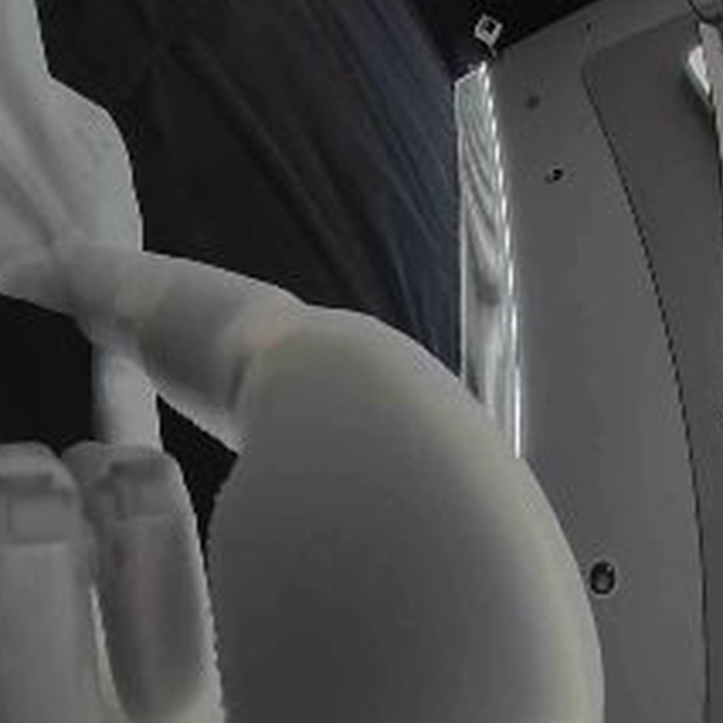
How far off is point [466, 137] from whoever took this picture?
It's about 253.5 cm away.
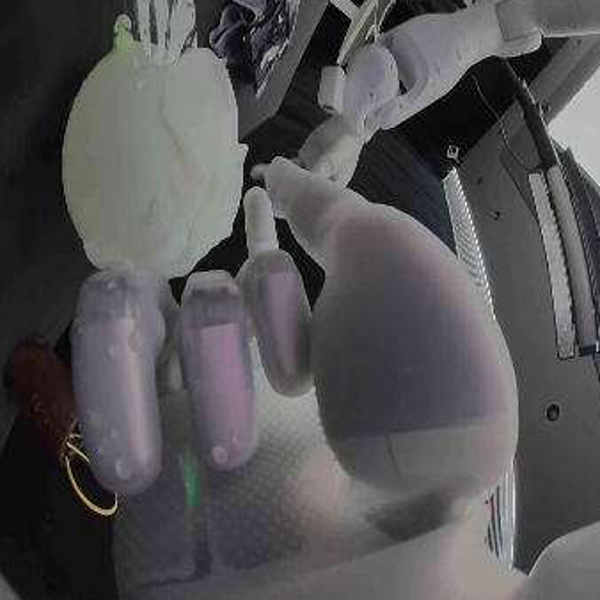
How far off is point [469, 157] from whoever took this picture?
It's about 217.5 cm away.
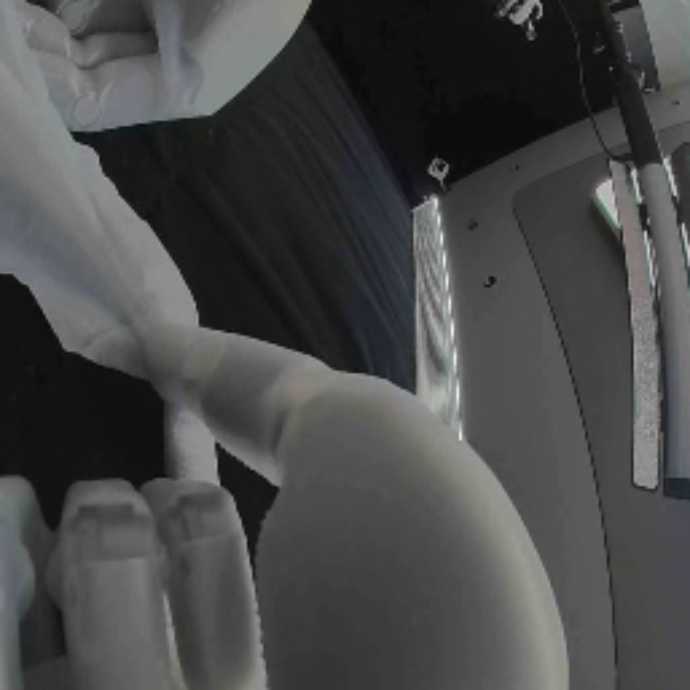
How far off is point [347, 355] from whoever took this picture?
It's about 135.0 cm away.
